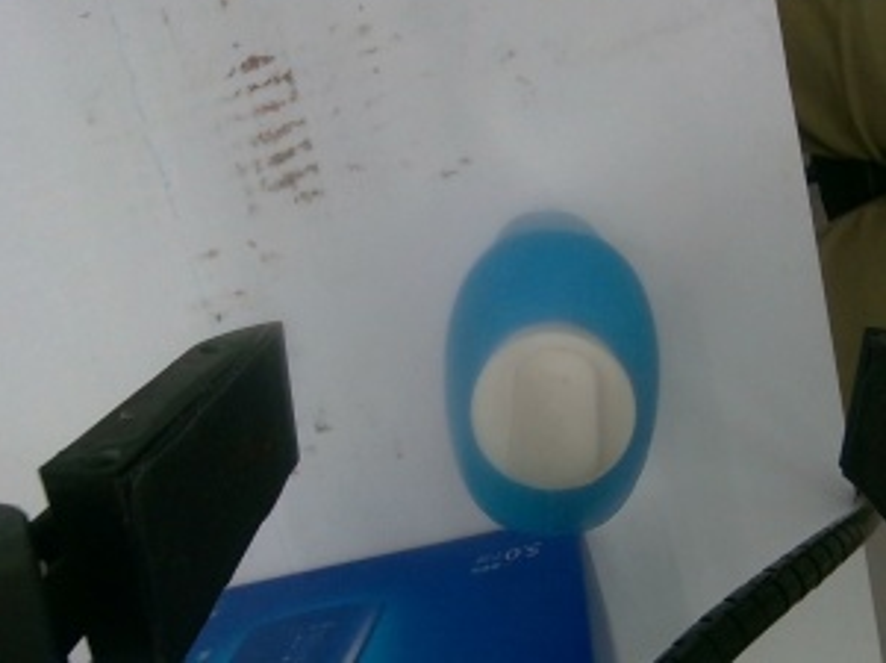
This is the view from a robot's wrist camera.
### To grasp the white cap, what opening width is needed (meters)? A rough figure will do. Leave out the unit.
0.03

